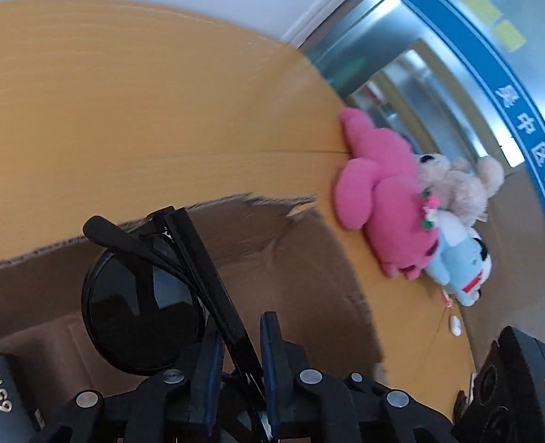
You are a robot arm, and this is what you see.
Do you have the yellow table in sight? yep
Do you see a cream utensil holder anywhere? nope
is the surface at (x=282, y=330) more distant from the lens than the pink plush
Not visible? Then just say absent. nope
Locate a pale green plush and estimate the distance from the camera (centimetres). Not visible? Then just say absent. absent
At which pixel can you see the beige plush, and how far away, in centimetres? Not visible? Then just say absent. (x=461, y=184), 45.4 cm
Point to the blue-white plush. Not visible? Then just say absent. (x=461, y=268)
